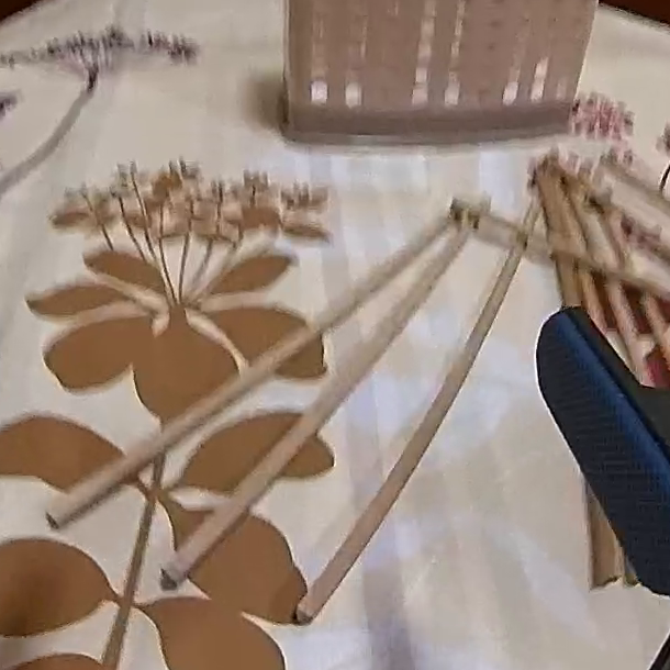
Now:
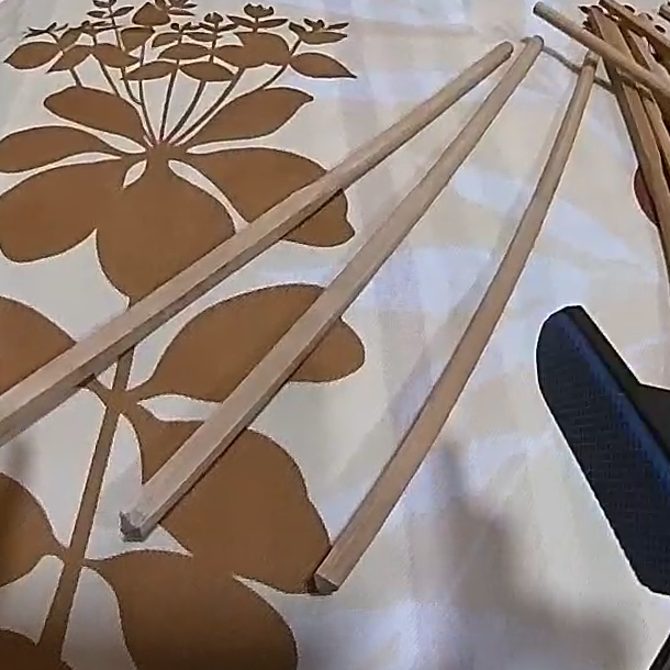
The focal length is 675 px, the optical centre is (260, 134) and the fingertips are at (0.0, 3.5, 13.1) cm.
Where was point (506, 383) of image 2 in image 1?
[444, 474]
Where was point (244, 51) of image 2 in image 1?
[244, 219]
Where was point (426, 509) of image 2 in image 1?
[376, 567]
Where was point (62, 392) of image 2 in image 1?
[113, 488]
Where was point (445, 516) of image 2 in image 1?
[390, 571]
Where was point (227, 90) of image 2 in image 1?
[231, 254]
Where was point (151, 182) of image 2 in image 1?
[173, 331]
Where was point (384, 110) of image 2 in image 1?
[356, 268]
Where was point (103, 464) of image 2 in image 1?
[145, 537]
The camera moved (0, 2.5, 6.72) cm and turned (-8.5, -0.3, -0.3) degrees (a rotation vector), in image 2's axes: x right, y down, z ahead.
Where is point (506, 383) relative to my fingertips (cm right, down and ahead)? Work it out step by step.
Match in image 1: (444, 474)
Lens distortion: significant, but it mostly cancels in the depth
Without the rotation = (444, 474) rotated by (8.5, 0.3, 0.3) degrees = (435, 358)
Parallax in x = 435 - 506 = -71 px
Pixels from centre = 435 - 260 = 175 px
Depth = (focal length * move right - pixels from centre * move ahead) / parallax = (675 * 0 - 175 * 6.72) / (-71) = (0 - 1176) / (-71) = -1176 / (-71) = 16.6 cm
Right of the camera: about 6.7 cm
Down from the camera: about 6.8 cm
Offset = (right, down, depth) - fingertips = (6.7, 6.8, 16.6) - (0.0, 3.5, 13.1) = (6.7, 3.3, 3.5) cm
If I closed now, would that point be between the fingertips? no
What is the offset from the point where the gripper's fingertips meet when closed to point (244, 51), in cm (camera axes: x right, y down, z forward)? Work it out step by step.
Match in image 1: (244, 219)
Lens distortion: small
Without the rotation = (244, 219) rotated by (8.5, 0.3, 0.3) degrees = (247, 118)
Parallax in y = 118 - 51 = 67 px
Pixels from centre = 118 - 134 = -16 px
Depth = (focal length * move down - pixels from centre * move ahead) / parallax = (675 * 2.5 - (-16) * 6.72) / 67 = (1687.5 - (-107.52)) / 67 = 1795.02 / 67 = 26.8 cm
Right of the camera = (x - centre x) * depth / focal length = (244 - 260) * 26.8 / 675 = -0.6 cm
Down from the camera = (y - centre y) * depth / focal length = (51 - 134) * 26.8 / 675 = -3.3 cm
Offset = (right, down, depth) - fingertips = (-0.6, -3.3, 26.8) - (0.0, 3.5, 13.1) = (-0.6, -6.8, 13.7) cm
If I closed now, would that point be between the fingertips? no
